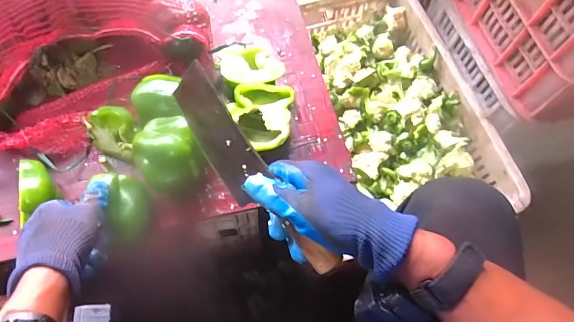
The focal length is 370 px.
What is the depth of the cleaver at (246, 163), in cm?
38.8
